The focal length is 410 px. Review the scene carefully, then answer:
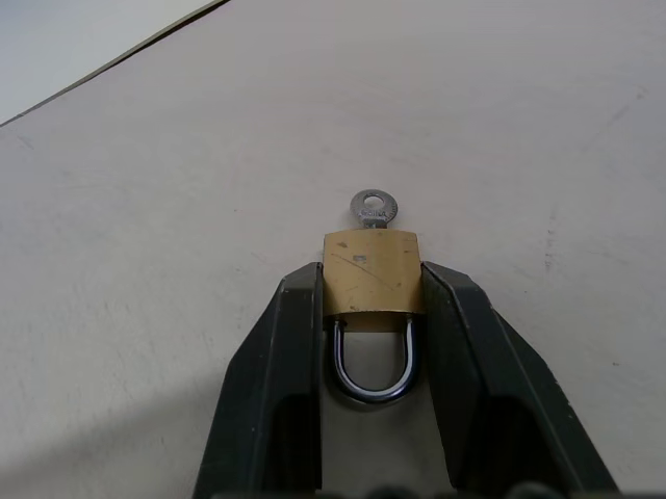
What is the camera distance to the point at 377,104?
0.140 metres

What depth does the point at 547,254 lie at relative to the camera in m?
0.106

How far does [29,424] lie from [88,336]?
2.1cm

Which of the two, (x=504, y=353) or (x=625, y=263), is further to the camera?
(x=625, y=263)

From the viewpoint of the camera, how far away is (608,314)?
0.096 meters

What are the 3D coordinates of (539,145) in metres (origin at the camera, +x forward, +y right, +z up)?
(0.126, 0.064, 0.033)

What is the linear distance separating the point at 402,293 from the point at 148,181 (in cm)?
8.8

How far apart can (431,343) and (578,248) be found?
5.4 centimetres

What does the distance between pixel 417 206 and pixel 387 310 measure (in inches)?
1.63

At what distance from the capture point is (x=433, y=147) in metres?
0.128

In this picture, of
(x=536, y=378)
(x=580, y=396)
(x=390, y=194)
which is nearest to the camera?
(x=536, y=378)

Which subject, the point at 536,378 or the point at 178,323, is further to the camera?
the point at 178,323

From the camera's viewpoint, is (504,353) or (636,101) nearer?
(504,353)

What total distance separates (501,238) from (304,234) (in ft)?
0.173

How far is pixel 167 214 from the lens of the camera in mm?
120

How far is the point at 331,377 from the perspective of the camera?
87mm

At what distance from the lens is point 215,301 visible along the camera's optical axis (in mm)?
103

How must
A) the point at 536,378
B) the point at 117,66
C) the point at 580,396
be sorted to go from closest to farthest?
the point at 536,378 < the point at 580,396 < the point at 117,66

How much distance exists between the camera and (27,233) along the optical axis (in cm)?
12.1

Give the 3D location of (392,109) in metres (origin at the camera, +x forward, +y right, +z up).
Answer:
(0.138, 0.020, 0.048)

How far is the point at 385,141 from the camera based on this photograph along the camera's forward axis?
0.428 feet

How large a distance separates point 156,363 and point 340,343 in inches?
1.70

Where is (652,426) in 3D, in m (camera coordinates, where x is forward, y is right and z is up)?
(0.083, 0.066, -0.036)
